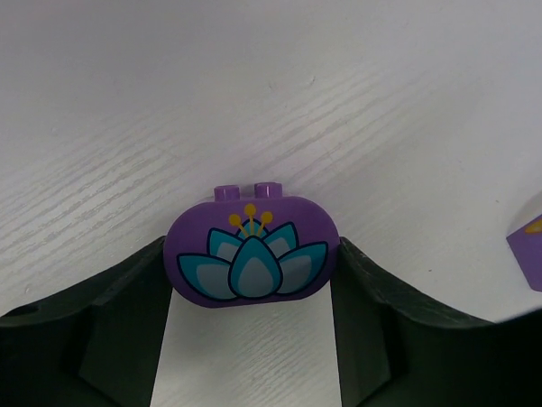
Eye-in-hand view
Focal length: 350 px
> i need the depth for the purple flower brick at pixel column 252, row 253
about 12.4cm
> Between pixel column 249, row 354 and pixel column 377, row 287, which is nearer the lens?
pixel column 377, row 287
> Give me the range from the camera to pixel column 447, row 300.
about 17.0cm
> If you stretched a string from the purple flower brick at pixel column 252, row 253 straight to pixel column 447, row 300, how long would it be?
about 10.7cm
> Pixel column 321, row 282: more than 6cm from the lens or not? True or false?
true
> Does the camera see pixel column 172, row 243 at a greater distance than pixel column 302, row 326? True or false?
false
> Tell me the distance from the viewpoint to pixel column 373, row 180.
about 16.0cm
